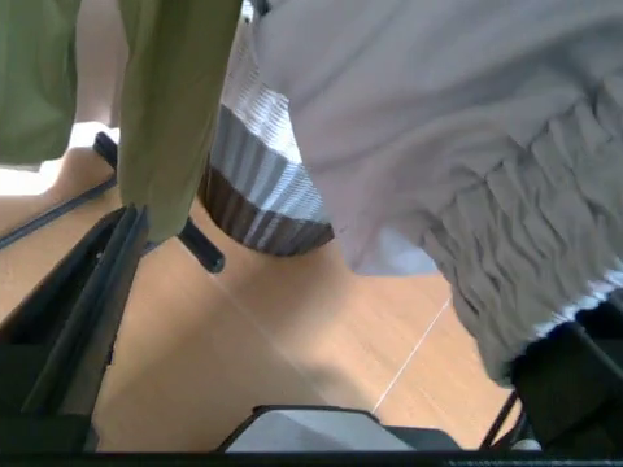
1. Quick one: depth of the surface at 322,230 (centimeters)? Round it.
85 cm
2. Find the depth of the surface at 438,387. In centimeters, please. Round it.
92 cm
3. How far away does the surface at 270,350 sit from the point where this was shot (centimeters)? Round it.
81 cm
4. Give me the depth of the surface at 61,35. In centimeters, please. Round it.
30 cm
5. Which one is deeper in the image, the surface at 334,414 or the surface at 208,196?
The surface at 208,196
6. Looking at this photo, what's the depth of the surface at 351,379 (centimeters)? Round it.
85 cm
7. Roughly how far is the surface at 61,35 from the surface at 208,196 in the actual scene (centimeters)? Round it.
54 cm
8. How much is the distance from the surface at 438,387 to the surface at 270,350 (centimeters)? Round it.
37 cm
